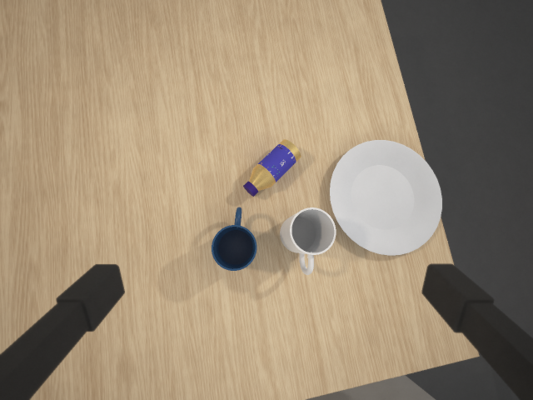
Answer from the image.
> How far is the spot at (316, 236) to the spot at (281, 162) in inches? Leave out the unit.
6.5
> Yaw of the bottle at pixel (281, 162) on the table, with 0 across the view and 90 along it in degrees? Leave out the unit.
46
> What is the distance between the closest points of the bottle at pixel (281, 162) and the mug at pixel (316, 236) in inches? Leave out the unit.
2.8
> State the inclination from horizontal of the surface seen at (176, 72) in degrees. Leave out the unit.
0
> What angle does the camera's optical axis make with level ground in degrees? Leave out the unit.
79
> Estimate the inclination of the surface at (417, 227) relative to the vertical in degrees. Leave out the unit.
73
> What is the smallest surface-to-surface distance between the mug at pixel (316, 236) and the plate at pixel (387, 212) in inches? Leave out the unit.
1.7
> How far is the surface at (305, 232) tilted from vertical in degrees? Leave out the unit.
90
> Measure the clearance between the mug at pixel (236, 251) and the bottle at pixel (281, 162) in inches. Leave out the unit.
1.5
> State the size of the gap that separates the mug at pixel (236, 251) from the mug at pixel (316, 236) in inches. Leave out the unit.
2.2
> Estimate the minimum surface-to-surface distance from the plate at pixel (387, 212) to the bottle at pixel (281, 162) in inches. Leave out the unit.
3.0
